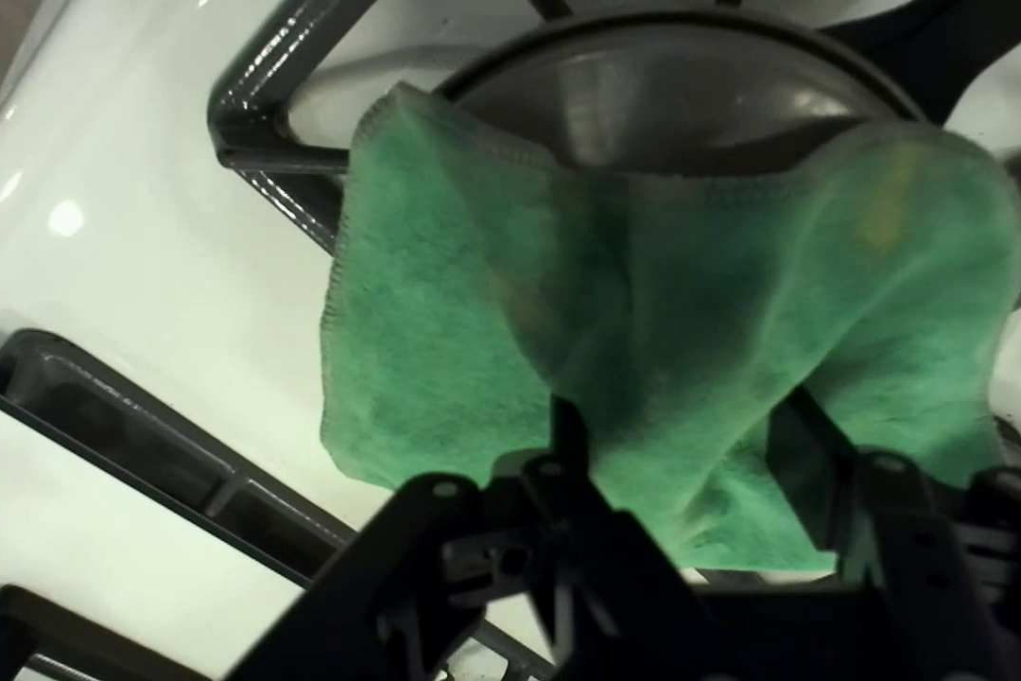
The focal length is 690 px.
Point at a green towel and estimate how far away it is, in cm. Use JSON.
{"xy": [660, 296], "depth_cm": 13.2}
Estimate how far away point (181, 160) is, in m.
0.27
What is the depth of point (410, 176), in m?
0.13
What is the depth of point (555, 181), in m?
0.13
